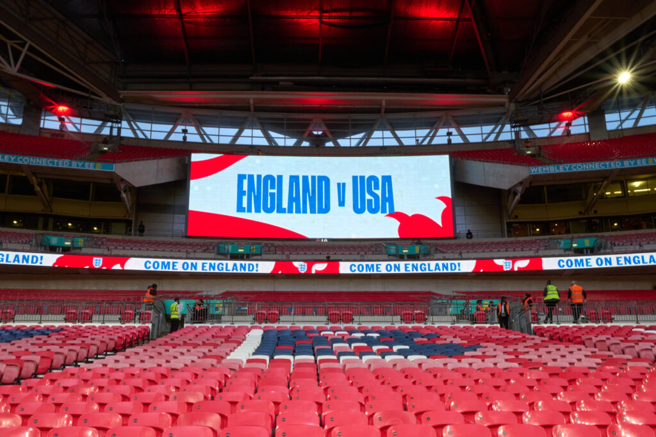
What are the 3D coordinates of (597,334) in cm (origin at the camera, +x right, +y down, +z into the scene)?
(751, 324, 1288)

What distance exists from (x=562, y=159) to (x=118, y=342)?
29.7 m

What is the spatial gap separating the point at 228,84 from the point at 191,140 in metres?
5.13

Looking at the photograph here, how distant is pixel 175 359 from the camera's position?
9.16 m

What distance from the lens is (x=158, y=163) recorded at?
31453 millimetres

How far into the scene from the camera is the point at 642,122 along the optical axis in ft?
112

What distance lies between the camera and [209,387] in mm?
6398

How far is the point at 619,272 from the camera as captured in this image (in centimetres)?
2803

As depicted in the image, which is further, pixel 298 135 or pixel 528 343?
pixel 298 135

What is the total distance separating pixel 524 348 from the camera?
1073cm

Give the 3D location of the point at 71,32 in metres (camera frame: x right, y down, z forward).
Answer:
(-17.29, -12.50, 31.12)

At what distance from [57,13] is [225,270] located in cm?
2014

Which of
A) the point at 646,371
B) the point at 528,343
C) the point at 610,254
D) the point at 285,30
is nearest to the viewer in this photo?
the point at 646,371

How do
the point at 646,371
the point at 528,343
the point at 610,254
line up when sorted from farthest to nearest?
the point at 610,254, the point at 528,343, the point at 646,371

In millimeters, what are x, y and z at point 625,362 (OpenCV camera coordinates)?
(5607, 2710, 8703)

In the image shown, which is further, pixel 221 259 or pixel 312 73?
pixel 312 73

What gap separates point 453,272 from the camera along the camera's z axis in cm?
2733

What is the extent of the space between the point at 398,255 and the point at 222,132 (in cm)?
1668

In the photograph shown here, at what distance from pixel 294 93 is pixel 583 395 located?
29.4 m

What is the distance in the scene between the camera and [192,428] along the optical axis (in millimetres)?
4195

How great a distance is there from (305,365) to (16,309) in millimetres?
16439

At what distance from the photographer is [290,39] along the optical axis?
108 ft

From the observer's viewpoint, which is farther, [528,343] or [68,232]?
[68,232]
